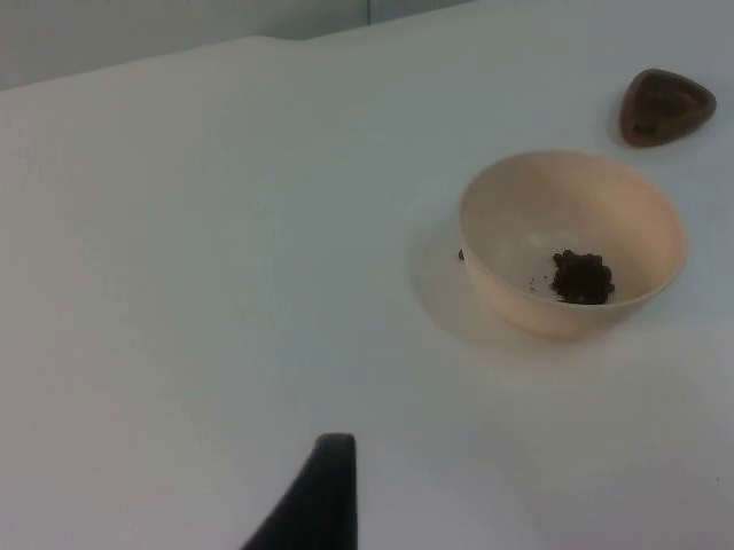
Operator: Point to the bowl.
Robot: 539,212
Operator: Find the cup. Give the pixel, then the depth in millimetres.
Robot: 664,105, 615 mm
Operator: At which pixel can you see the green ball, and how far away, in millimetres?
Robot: not in this picture
Operator: how far pixel 525,42 from pixel 327,103
[millimetres] Number only.
Robot: 225
Operator: Which one is closer to the lens, pixel 508,490 or pixel 232,130, in this image?
Robot: pixel 508,490
